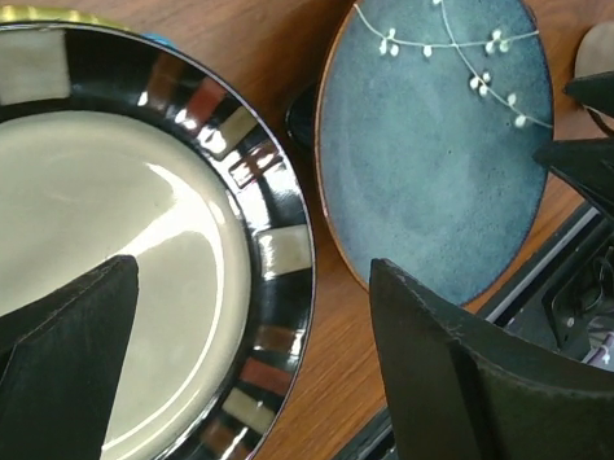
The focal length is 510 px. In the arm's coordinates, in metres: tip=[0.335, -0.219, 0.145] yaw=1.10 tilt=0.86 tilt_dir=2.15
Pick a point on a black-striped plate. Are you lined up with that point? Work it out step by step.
Black-striped plate: pixel (17, 126)
Where the gripper would land if lowered straight down: (157, 215)
Error right in the picture ≈ -0.055 m
Error up in the picture ≈ 0.040 m
Picture right, in the arm's axes = (cos(yaw), sin(yaw)) = (cos(1.10), sin(1.10)) = (0.454, 0.891)
Picture up, in the arm's axes = (-sin(yaw), cos(yaw)) = (-0.891, 0.454)
Move = error right * picture right + error up * picture up = -0.055 * (0.454, 0.891) + 0.040 * (-0.891, 0.454) = (-0.061, -0.031) m
Goal = tip + move = (0.335, -0.219) + (-0.061, -0.031) = (0.274, -0.250) m
Distance to move = sqrt((-0.061)^2 + (-0.031)^2) = 0.068 m
Lined up (within 0.02 m)? 0.068 >= 0.02, so no
